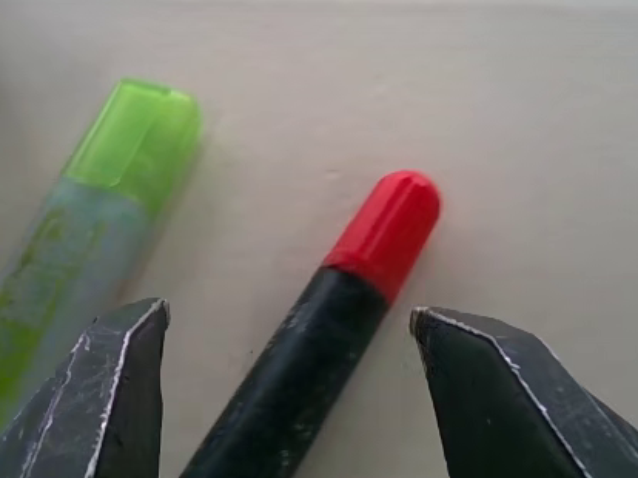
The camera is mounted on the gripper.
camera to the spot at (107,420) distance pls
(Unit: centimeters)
I'd estimate 6.0 centimeters.
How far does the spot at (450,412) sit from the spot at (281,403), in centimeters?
Approximately 4.1 centimeters.
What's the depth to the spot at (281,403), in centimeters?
Depth: 12.0 centimeters.
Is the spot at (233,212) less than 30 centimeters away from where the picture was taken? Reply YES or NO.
YES.
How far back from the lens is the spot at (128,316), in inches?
The spot at (128,316) sits about 3.1 inches away.
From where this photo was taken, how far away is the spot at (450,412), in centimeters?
Depth: 8.8 centimeters.
